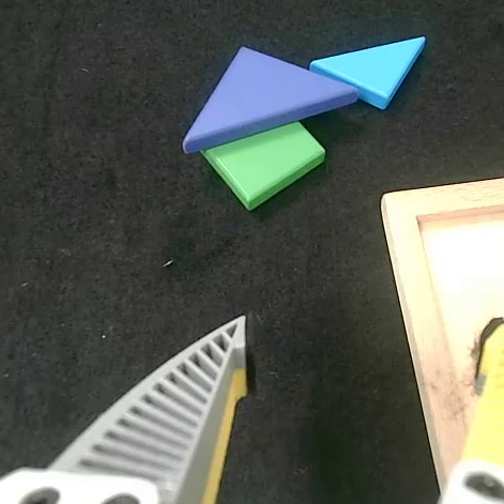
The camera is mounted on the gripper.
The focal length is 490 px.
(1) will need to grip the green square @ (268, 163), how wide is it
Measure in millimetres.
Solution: 22 millimetres
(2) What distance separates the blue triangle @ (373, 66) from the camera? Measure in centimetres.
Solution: 18.5 centimetres
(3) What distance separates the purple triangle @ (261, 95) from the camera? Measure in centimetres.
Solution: 17.3 centimetres
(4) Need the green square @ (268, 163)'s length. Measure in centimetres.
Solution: 3.5 centimetres
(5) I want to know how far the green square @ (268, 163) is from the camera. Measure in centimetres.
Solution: 17.3 centimetres
